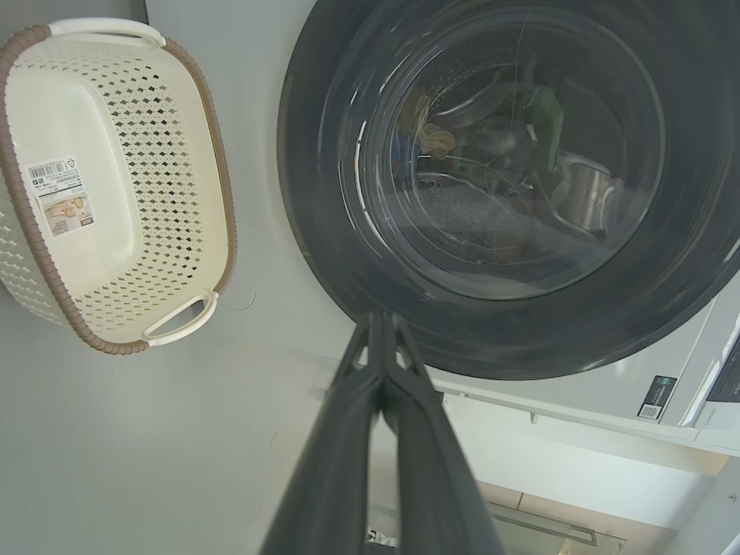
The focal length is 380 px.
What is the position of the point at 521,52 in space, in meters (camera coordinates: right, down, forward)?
(0.153, -0.228, 0.365)

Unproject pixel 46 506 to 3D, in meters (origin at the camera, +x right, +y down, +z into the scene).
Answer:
(-0.406, 0.288, 0.463)

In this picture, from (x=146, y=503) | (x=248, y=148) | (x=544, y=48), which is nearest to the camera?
(x=544, y=48)

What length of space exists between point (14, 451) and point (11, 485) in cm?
3.9

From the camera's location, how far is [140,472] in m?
0.62

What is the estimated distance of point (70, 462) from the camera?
49.4 cm

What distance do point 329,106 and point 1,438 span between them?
0.52 meters

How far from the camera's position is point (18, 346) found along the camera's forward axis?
42.0cm

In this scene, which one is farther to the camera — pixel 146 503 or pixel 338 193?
pixel 146 503

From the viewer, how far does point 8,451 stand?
1.373 ft

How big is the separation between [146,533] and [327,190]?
0.66m

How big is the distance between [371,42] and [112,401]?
59.7 cm

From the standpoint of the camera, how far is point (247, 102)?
445 millimetres

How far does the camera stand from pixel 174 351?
2.205 feet

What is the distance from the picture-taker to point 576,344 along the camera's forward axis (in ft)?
1.36

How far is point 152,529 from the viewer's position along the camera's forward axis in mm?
650

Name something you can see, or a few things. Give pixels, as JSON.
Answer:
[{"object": "clothes", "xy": [429, 135]}]

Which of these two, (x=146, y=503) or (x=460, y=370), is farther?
(x=146, y=503)
